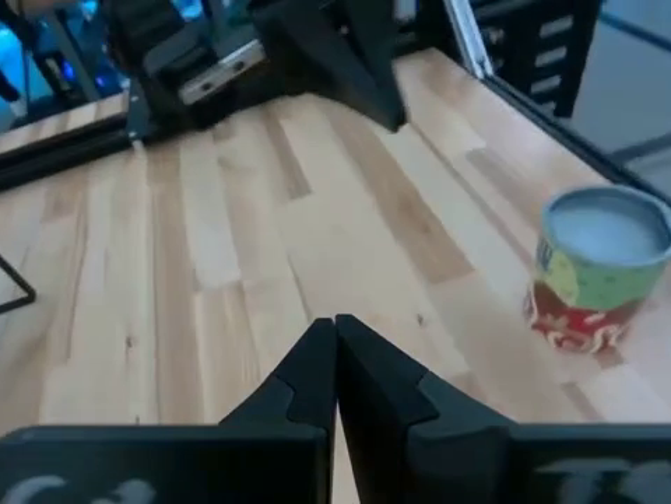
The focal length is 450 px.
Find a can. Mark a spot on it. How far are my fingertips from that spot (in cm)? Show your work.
Where the fingertips would meet: at (332, 336), depth ≈ 11.0 cm
Can: at (610, 244), depth ≈ 25.1 cm
Forward = object depth - fingertip depth = 25.1 - 11.0 = 14.1 cm
Right of the fingertips ≈ 16.9 cm
Down from the fingertips ≈ -2.6 cm
Straight-line distance = sqrt(forward^2 + right^2 + down^2) = sqrt(14.1^2 + 16.9^2 + (-2.6)^2) = 22.2 cm
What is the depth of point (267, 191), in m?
0.474
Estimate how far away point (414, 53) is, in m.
0.612
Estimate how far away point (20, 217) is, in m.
0.550
